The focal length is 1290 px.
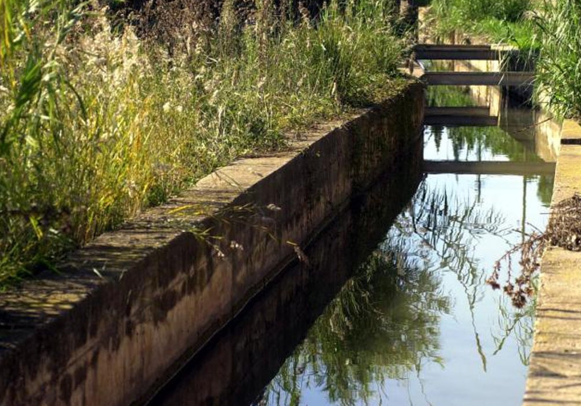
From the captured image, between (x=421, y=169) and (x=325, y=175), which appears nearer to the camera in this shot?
(x=325, y=175)

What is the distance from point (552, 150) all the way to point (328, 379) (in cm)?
901

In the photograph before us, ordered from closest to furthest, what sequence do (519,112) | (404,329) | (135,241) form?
(135,241)
(404,329)
(519,112)

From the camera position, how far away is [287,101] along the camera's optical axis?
37.2 ft

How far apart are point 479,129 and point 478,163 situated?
3525 mm

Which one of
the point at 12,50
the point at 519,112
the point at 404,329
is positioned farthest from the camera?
the point at 519,112

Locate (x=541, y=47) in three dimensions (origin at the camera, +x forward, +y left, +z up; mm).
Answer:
(13175, -2571, 1593)

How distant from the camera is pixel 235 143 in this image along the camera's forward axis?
9521 mm

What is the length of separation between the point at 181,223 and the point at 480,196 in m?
6.23

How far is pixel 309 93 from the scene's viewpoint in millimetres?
11715

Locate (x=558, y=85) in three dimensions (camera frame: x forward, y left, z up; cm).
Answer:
(1249, -260, 115)

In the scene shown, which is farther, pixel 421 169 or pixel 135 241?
pixel 421 169

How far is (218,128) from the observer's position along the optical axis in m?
9.24

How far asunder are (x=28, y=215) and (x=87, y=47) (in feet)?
8.14

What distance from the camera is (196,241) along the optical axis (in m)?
6.95

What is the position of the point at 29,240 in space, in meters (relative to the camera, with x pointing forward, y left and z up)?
(5.84, 1.18, -0.17)

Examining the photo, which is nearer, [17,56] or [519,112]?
[17,56]

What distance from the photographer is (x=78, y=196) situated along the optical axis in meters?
6.01

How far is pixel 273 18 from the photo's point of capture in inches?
488

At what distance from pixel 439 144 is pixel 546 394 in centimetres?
1232

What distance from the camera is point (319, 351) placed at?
763cm

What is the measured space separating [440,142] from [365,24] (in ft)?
9.53

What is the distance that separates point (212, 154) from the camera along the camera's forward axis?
8.96 metres
